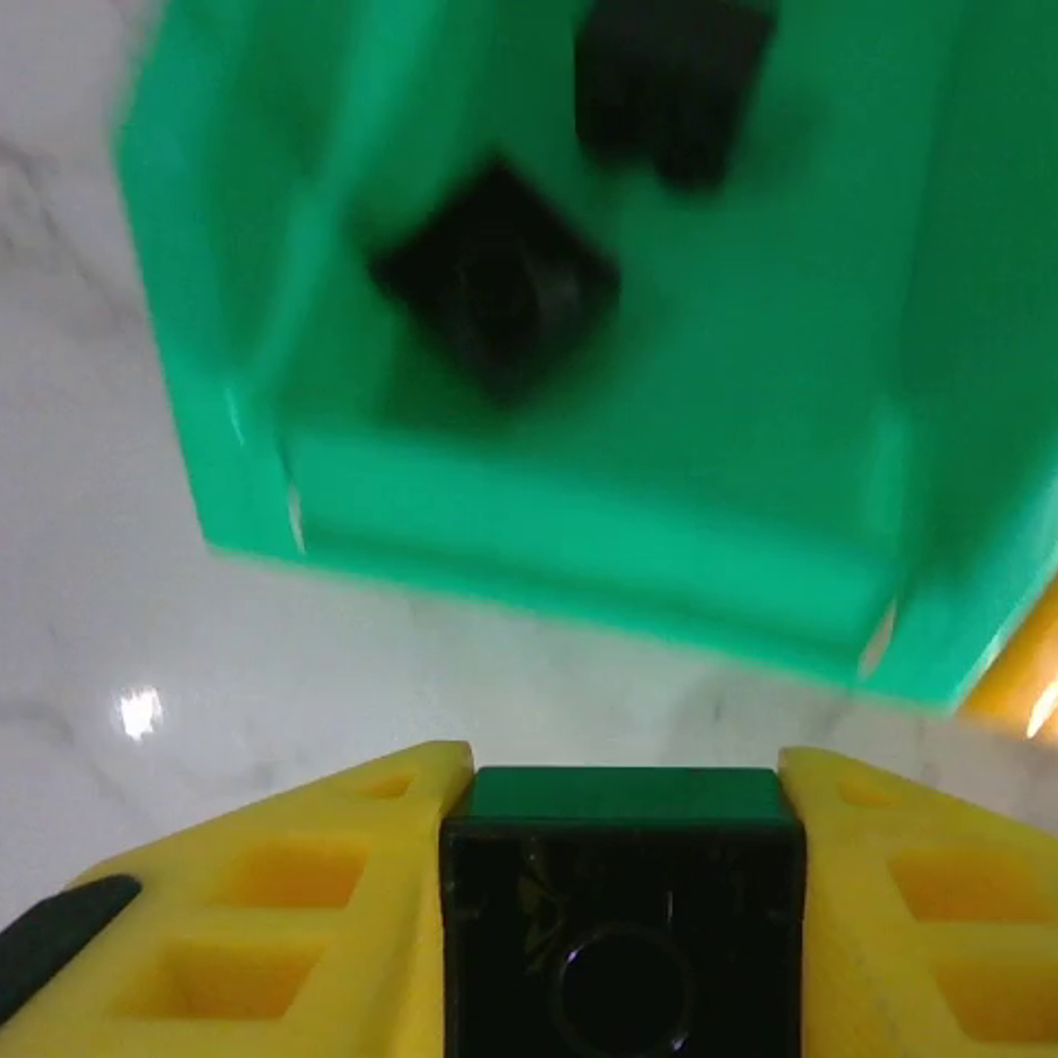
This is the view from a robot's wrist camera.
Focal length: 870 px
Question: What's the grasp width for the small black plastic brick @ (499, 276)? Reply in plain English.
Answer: I'd say 1.2 in.

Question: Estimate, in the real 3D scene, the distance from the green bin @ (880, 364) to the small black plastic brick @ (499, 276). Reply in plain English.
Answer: Just about 3.0 in.

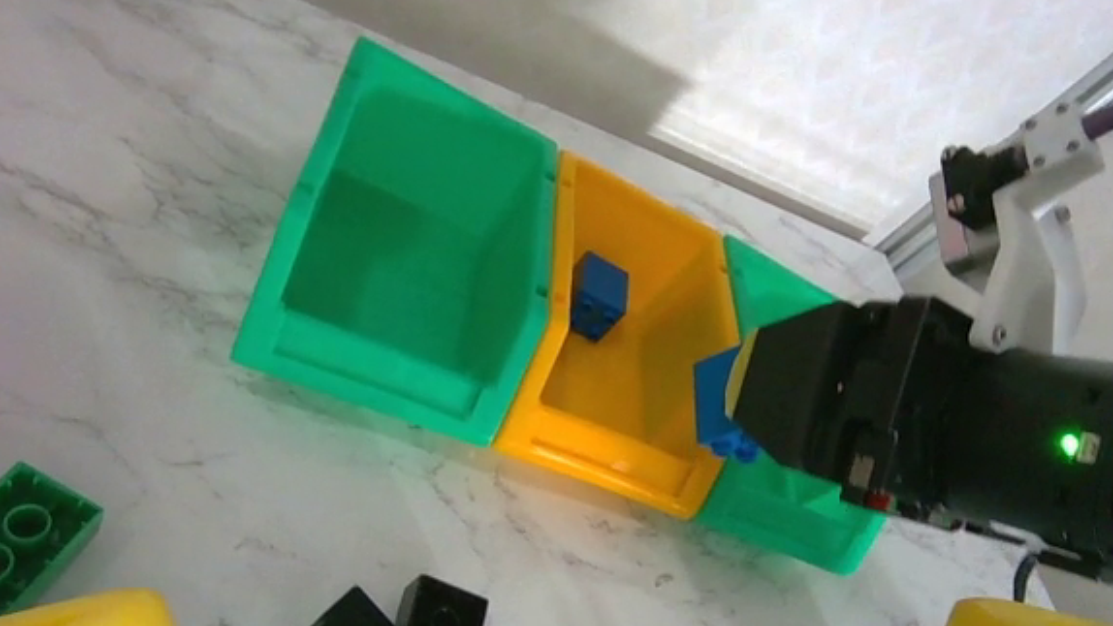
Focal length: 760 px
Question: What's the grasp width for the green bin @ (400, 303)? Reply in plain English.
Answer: I'd say 4.6 in.

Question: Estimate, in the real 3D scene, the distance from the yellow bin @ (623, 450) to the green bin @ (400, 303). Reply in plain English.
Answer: Just about 5.6 in.

